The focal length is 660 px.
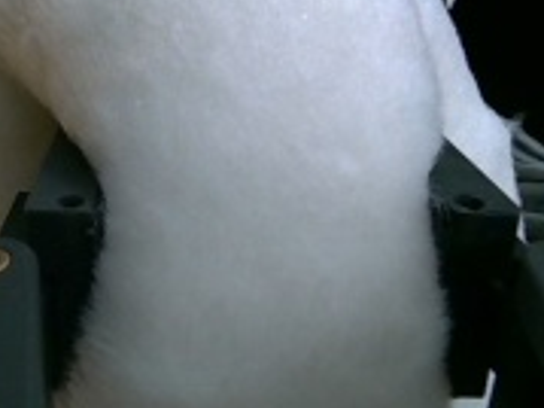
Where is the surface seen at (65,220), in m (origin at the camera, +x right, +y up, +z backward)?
(-0.024, -0.002, -0.075)

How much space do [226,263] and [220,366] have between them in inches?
0.47

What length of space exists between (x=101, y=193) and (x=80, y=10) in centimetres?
2.3

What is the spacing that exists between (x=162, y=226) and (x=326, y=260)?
0.019m

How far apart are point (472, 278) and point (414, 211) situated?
0.034 ft

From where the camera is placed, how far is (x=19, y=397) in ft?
0.176

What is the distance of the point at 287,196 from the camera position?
0.078 m

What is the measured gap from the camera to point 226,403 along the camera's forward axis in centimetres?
7.9

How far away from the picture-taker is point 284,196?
0.078 metres

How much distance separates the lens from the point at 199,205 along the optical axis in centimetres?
7.8

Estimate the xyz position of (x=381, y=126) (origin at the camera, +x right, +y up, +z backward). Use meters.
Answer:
(0.013, 0.009, -0.082)

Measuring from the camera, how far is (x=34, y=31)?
8.1 cm

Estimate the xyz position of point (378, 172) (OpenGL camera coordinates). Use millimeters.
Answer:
(12, 4, -81)

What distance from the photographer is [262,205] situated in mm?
78

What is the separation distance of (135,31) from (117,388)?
0.043 metres

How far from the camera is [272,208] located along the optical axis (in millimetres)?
78

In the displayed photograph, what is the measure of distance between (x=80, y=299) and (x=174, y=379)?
0.015 meters

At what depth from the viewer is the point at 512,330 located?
0.270 feet
